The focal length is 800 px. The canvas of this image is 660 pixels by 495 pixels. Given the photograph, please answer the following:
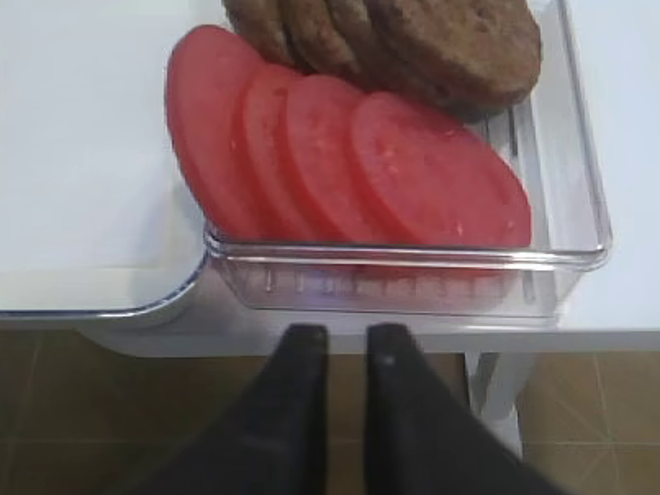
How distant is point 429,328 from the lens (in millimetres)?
296

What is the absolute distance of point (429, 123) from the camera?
315 millimetres

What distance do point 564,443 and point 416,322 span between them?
88.5 centimetres

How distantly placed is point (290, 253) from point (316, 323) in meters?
0.047

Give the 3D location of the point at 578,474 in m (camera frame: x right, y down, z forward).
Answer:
(0.333, 0.303, 1.077)

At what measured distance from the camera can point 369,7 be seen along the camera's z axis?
30.3cm

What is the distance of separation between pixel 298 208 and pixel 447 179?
0.209 ft

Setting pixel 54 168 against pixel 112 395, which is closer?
pixel 54 168

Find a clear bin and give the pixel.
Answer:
[569, 202]

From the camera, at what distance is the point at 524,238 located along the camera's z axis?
298 mm

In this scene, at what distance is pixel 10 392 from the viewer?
1148mm

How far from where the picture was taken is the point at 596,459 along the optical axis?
3.566 ft

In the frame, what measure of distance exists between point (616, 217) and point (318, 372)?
25.3cm

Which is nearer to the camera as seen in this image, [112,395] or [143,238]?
[143,238]

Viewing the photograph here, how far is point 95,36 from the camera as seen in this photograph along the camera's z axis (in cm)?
38.2

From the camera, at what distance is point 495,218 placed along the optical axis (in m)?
0.297

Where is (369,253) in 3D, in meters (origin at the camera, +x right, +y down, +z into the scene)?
(0.013, 0.002, 0.255)

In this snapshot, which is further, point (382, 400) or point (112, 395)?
point (112, 395)
